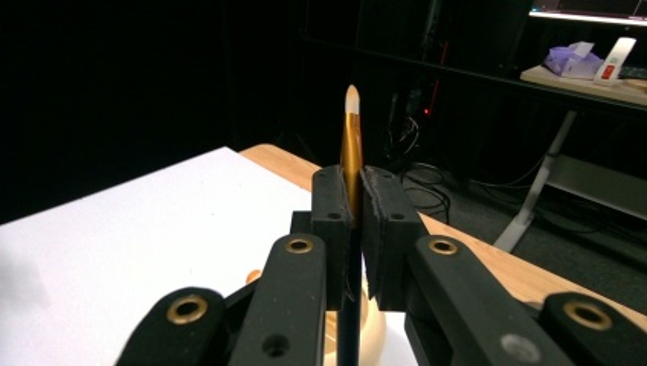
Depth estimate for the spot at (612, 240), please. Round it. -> 154 cm
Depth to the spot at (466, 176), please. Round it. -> 170 cm
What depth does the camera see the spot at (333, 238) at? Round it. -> 8 cm
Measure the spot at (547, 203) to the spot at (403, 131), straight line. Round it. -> 85 cm
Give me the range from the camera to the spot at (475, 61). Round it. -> 151 cm
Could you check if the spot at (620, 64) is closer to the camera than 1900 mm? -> Yep
